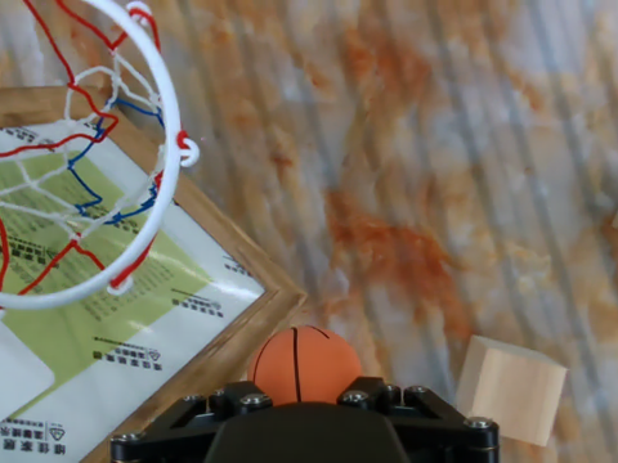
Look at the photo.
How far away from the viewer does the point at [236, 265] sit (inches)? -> 18.5 in
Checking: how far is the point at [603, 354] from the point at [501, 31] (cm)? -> 28.1 cm
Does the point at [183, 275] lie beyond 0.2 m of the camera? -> Yes
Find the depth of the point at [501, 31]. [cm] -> 48.9 cm
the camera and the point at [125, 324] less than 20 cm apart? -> No
